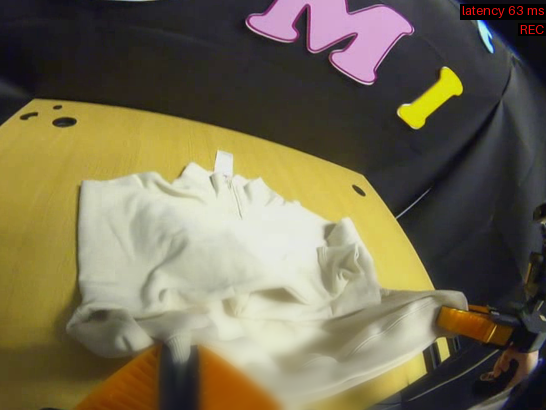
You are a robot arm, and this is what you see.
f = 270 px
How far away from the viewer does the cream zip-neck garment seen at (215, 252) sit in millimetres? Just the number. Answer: 311
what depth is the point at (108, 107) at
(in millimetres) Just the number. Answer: 531
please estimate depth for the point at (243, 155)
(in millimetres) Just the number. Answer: 616
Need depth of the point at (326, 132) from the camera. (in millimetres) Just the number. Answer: 694
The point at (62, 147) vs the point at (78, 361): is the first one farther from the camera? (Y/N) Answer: Y
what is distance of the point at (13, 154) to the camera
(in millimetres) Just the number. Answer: 296
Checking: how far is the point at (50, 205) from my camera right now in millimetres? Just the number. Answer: 273
